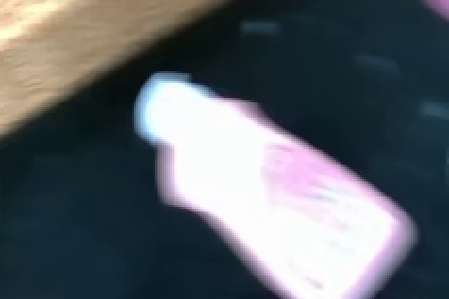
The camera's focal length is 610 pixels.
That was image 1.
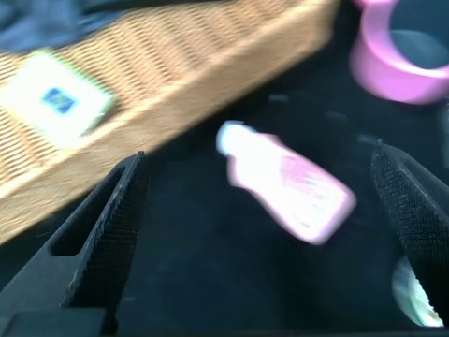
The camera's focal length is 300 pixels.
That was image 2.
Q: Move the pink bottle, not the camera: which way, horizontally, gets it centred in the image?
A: Left
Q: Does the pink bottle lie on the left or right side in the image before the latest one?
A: Right
